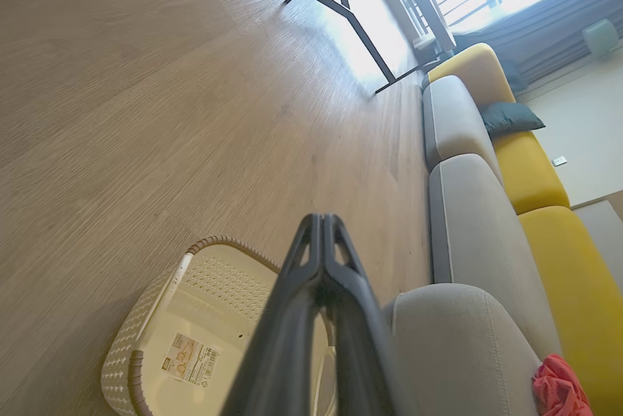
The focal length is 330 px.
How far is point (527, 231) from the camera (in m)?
1.829
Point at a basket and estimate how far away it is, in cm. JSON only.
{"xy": [141, 351], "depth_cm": 31.3}
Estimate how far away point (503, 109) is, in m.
2.609
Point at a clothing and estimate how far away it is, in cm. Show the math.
Pixel: (563, 395)
Opposite edges: (535, 399), (583, 391)
Apparent size = sqrt((583 - 535)**2 + (399 - 391)**2) = 49 px
True size ~ 8.8 cm
Depth = focal length * true size / apparent size = 330 * 8.8 / 49 = 59.3 cm
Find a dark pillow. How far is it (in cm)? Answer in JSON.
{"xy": [510, 117], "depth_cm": 251.6}
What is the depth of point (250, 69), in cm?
92.8
